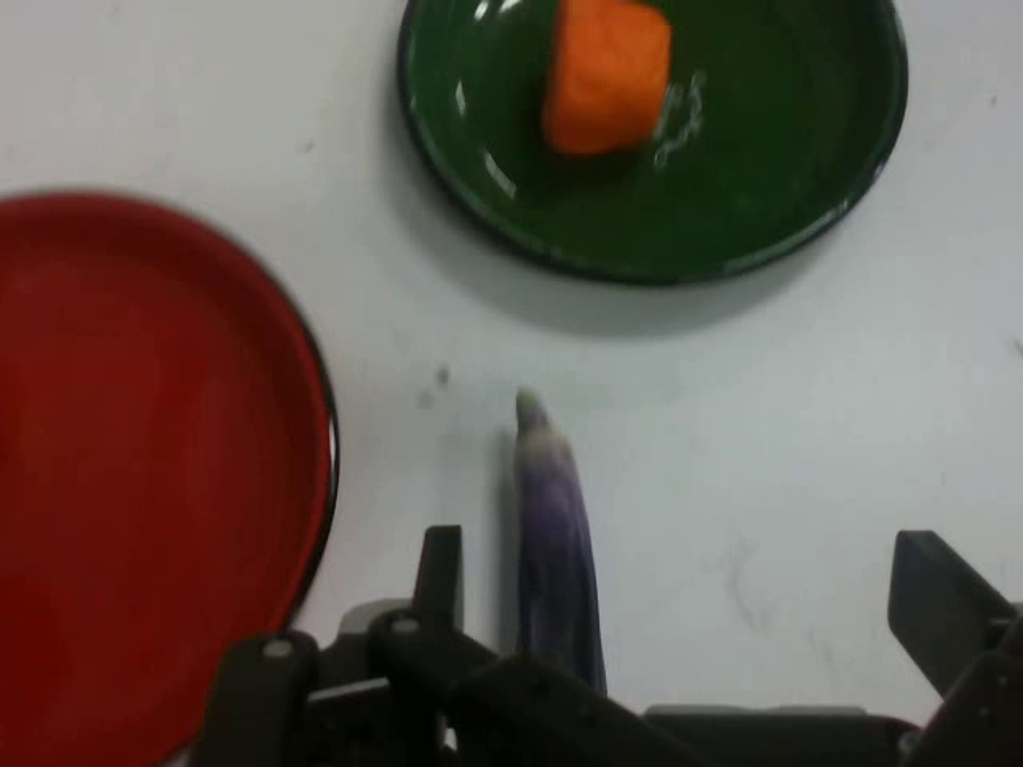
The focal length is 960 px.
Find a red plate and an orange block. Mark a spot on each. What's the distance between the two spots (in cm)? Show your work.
Red plate: pixel (146, 481), depth ~ 39.6 cm
Orange block: pixel (606, 72), depth ~ 39.9 cm
Difference in the image plane ~ 25.2 cm
Depth difference = 39.9 - 39.6 = 0.3 cm
Total distance = sqrt(difference in the image plane**2 + depth difference**2) = sqrt(25.2**2 + 0.3**2) = 25.2 cm
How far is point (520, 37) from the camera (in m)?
0.466
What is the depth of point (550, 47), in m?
0.464
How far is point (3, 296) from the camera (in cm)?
41.3
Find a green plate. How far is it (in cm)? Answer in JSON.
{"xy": [768, 192], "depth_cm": 43.4}
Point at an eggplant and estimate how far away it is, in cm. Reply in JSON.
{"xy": [558, 545], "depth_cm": 35.5}
